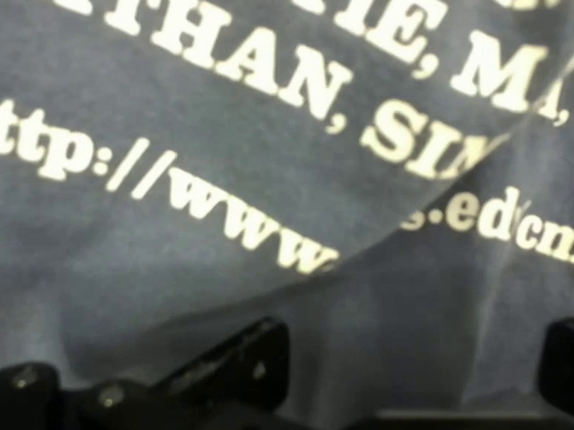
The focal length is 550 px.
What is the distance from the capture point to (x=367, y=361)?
142 millimetres

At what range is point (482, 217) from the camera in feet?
0.452

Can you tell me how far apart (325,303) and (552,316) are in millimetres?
63

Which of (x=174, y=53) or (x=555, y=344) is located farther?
(x=555, y=344)

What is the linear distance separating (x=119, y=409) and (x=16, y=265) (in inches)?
2.05

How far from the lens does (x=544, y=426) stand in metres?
0.091

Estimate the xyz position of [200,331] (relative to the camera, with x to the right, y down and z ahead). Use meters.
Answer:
(-0.022, 0.029, 0.138)

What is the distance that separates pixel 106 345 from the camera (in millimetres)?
134

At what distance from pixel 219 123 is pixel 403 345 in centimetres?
7.4

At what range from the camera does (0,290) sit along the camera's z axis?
129 mm

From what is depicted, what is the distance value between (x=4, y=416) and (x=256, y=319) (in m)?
0.063

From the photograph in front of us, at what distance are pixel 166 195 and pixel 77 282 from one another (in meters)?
0.030

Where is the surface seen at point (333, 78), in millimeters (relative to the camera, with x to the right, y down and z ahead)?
(11, -32, 128)

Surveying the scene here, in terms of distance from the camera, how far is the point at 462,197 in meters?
0.137

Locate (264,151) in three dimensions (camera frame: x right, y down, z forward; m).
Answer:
(-0.005, -0.015, 0.130)

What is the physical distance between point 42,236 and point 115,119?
33 millimetres

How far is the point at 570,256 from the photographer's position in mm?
142

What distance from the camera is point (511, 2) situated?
0.412ft

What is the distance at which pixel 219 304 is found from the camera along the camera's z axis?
0.447 ft

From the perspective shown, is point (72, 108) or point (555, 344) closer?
point (72, 108)
